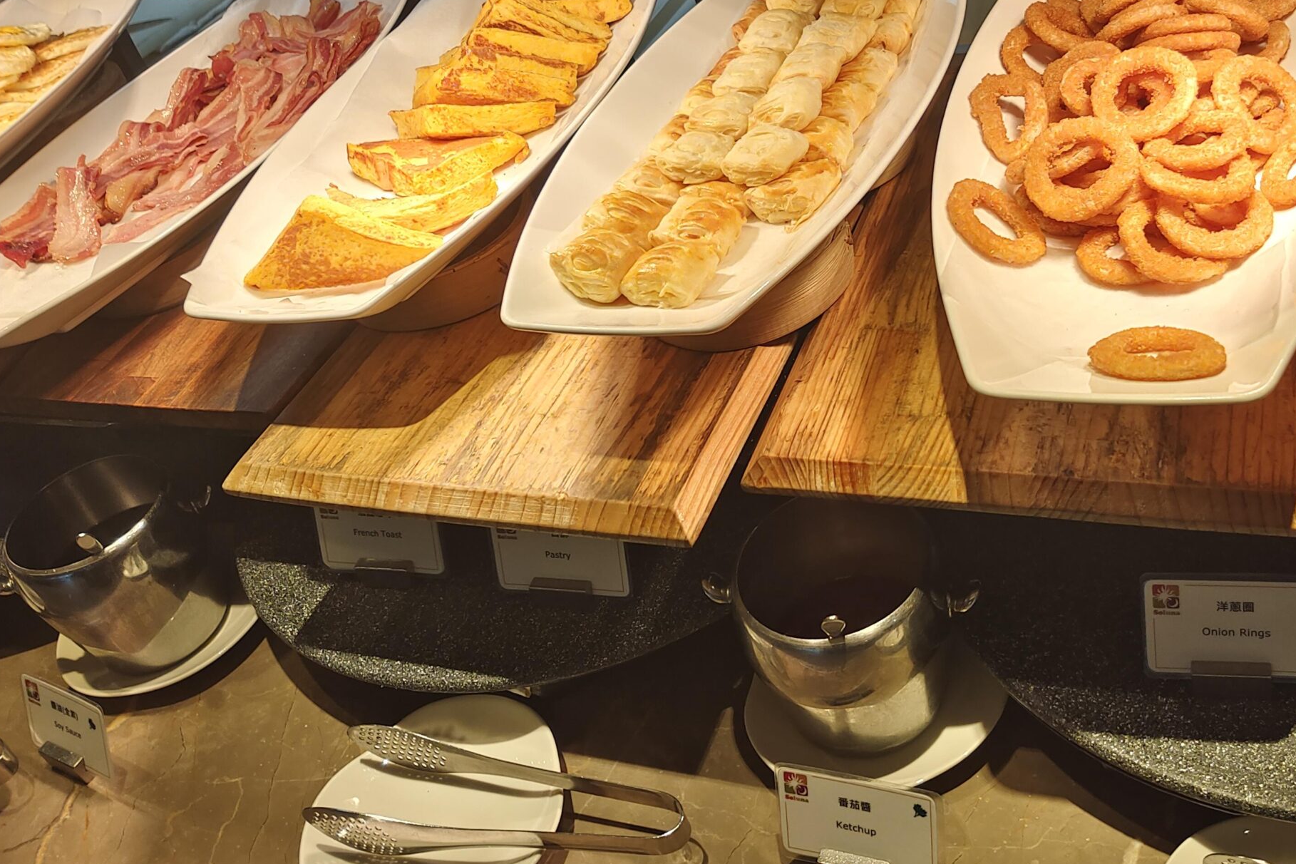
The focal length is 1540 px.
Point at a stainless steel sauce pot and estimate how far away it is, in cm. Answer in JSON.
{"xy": [837, 652], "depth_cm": 81.6}
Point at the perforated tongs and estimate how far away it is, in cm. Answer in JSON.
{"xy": [487, 837], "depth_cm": 90.3}
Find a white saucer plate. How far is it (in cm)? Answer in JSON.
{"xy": [442, 805], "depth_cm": 92.8}
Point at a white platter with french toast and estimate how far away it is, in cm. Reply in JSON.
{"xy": [376, 123], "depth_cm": 100.0}
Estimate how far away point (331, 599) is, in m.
1.024
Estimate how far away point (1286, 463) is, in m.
0.706
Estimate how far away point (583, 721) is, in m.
0.990
